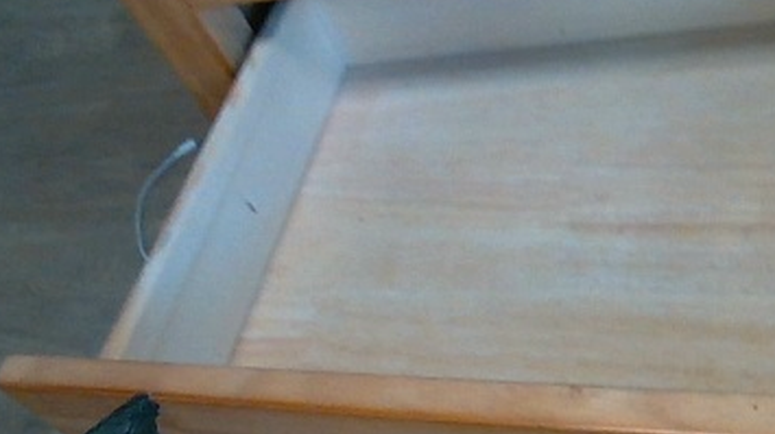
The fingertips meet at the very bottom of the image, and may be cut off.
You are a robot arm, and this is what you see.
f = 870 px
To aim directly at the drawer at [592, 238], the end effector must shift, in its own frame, down.
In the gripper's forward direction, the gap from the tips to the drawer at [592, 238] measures 27.7 centimetres.
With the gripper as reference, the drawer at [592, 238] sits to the right.
